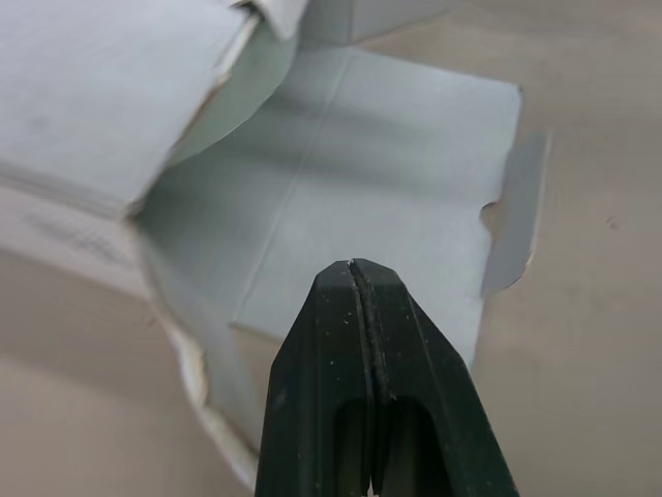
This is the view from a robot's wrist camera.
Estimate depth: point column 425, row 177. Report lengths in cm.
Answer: From the viewpoint of this photo, point column 425, row 177 is 16.2 cm away.
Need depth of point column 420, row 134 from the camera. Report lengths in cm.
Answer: The range from the camera to point column 420, row 134 is 17.2 cm.
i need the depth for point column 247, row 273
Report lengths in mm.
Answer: From the viewpoint of this photo, point column 247, row 273 is 142 mm away.
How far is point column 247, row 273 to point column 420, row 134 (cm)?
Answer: A string stretched from point column 247, row 273 to point column 420, row 134 would measure 9.3 cm.
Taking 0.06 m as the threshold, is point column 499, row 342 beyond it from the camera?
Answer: Yes
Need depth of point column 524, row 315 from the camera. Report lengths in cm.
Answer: In camera coordinates, point column 524, row 315 has a depth of 13.7 cm.
